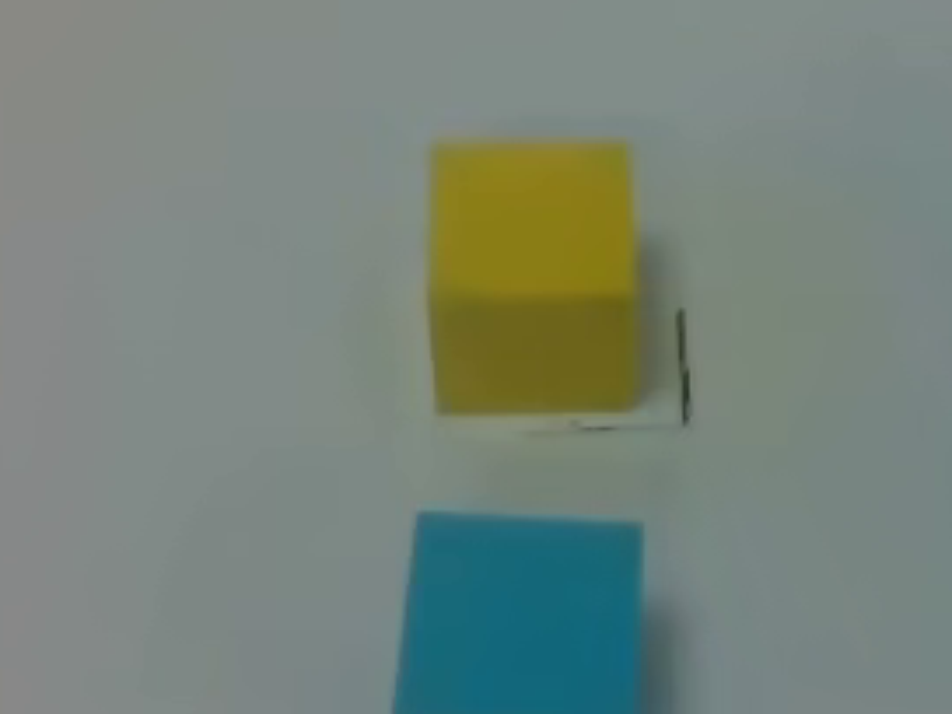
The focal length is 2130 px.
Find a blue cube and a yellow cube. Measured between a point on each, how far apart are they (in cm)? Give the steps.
Blue cube: pixel (523, 614), depth ≈ 37.0 cm
Yellow cube: pixel (530, 239), depth ≈ 41.9 cm
Offset across the image ≈ 6.9 cm
Depth offset = 41.9 - 37.0 = 4.9 cm
Total distance = √(offset across the image² + depth offset²) = √(6.9² + 4.9²) = 8.5 cm
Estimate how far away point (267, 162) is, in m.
0.484
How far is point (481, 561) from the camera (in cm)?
37.5
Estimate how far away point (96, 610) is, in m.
0.409
